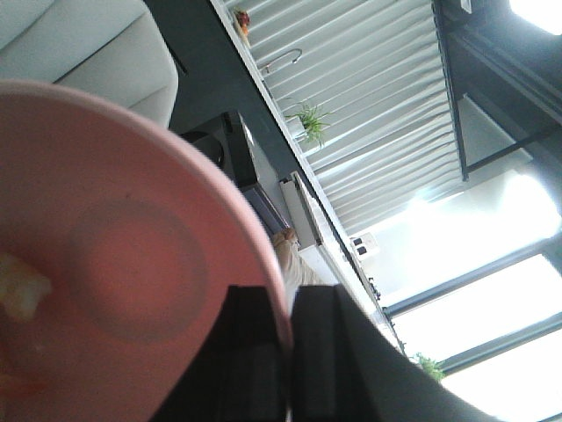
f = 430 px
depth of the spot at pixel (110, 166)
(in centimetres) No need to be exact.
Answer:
13
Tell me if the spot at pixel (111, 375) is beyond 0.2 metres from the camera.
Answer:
no
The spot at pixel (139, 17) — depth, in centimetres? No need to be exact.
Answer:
100
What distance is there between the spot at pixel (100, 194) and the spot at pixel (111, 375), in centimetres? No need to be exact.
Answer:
6
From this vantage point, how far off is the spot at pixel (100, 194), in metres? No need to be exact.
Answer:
0.14
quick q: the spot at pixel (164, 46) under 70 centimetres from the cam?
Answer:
no
